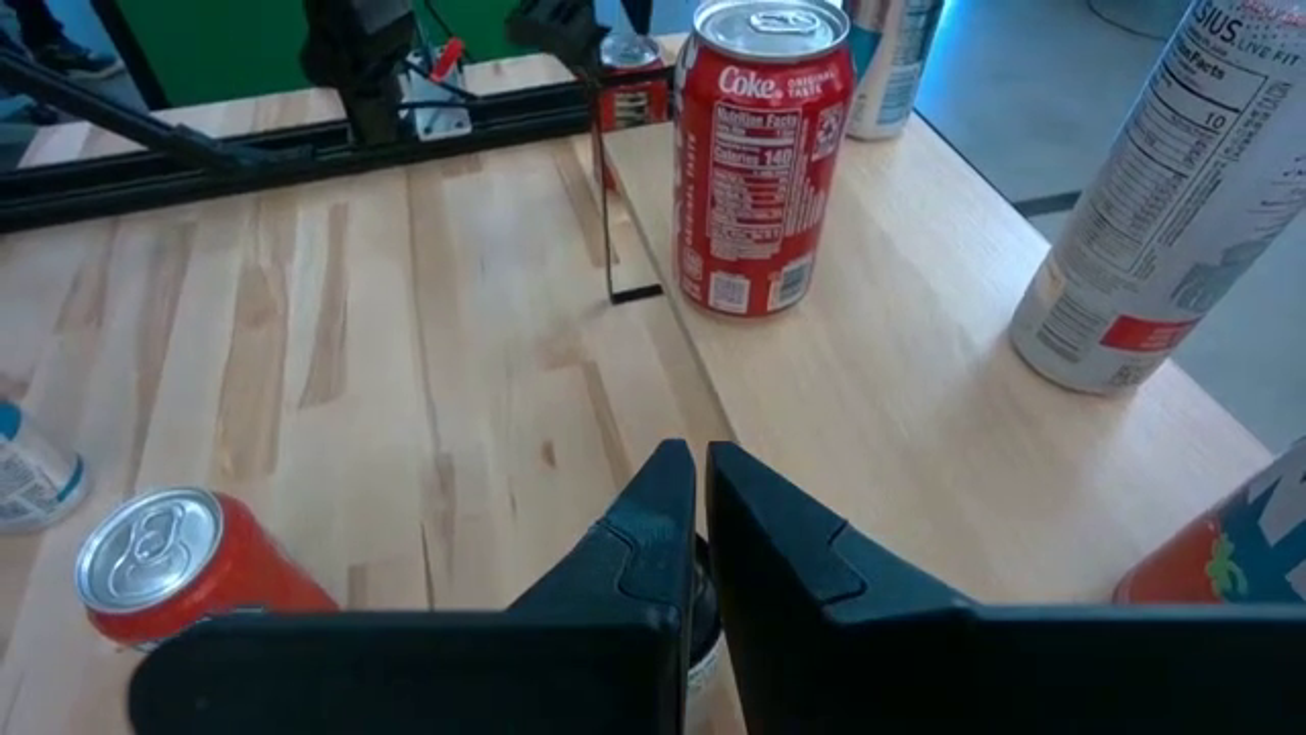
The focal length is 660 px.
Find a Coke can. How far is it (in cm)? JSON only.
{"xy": [764, 64], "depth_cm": 21.7}
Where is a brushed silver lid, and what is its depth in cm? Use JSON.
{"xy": [147, 550], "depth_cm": 26.7}
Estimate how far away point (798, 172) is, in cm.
24.0
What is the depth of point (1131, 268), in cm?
22.5
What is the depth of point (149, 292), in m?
0.542
